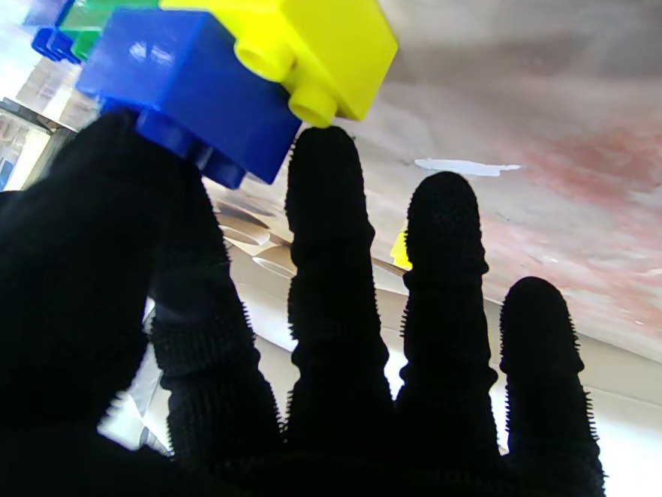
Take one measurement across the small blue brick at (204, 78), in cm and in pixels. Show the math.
Real size ≈ 2.5 cm
Endpoints: (162, 145), (232, 36)
Apparent size = √((232 − 162)² + (145 − 36)²) = 130 px
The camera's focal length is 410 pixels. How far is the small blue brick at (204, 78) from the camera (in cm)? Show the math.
Distance from the camera = focal length × real size / apparent size = 410 × 2.5 / 130 = 7.9 cm
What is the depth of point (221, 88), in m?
0.083
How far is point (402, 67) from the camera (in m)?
0.097
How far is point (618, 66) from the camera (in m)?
0.070
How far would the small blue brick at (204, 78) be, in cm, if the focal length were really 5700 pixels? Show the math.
Distance from the camera = focal length × real size / apparent size = 5700 × 2.5 / 130 = 109.6 cm
